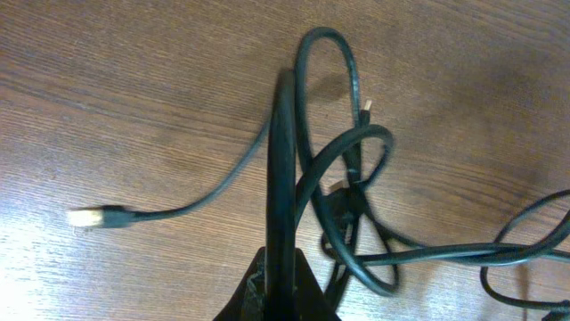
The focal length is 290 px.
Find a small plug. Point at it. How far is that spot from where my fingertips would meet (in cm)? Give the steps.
Where the fingertips would meet: at (282, 263), depth ≈ 9.5 cm
Small plug: at (109, 217), depth ≈ 24.0 cm
Ahead = object depth - fingertip depth = 24.0 - 9.5 = 14.5 cm
Right of the fingertips ≈ -14.6 cm
Down from the fingertips ≈ 1.3 cm
Straight-line distance = √(ahead² + right² + down²) = √(14.5² + (-14.6)² + 1.3²) = 20.6 cm
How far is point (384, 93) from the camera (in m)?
0.264
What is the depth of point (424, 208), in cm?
28.8
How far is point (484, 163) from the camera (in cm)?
29.2
